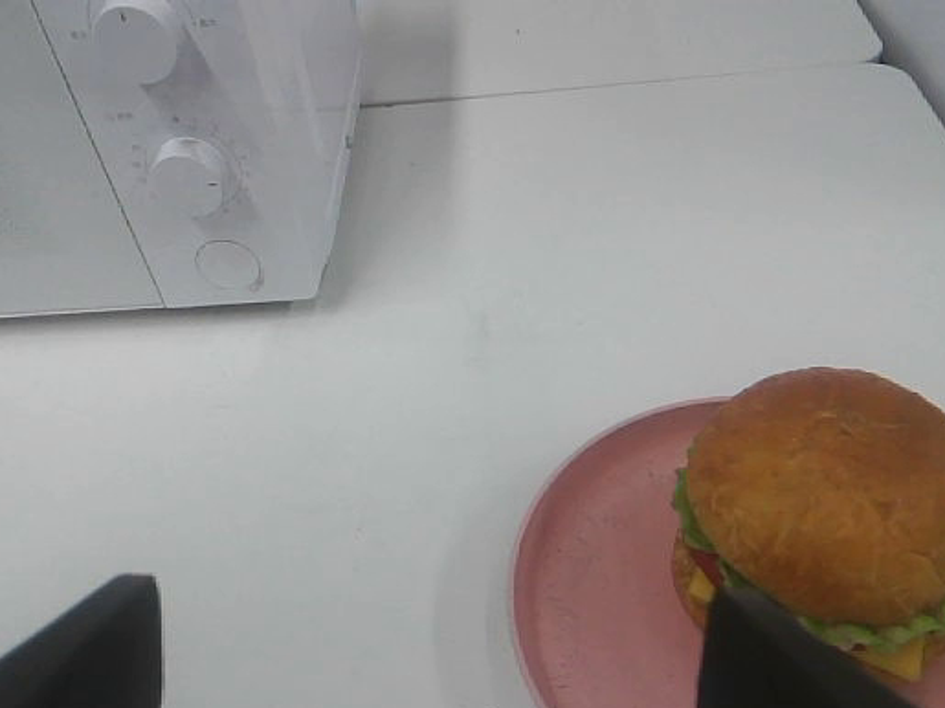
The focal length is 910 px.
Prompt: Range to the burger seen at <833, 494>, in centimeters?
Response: 30.7 cm.

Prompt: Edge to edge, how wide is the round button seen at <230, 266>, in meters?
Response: 0.035 m.

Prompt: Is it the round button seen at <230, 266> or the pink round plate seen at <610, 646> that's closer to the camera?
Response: The pink round plate.

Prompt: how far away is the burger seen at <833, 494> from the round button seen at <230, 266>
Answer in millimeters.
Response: 345 mm.

